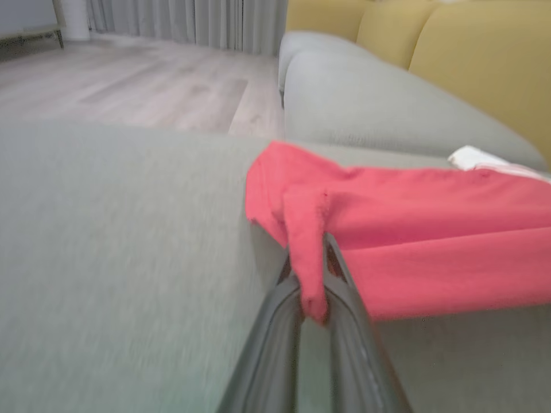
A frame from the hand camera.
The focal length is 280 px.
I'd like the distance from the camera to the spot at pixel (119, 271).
Approx. 16.1 cm

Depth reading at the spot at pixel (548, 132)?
Approx. 60.5 cm

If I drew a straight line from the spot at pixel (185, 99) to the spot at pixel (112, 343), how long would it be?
Approx. 167.5 cm

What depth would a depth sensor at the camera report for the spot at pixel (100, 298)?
Approx. 14.7 cm

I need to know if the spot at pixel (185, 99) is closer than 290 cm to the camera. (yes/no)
Yes

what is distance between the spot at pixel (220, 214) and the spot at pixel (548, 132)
Approx. 83.6 cm

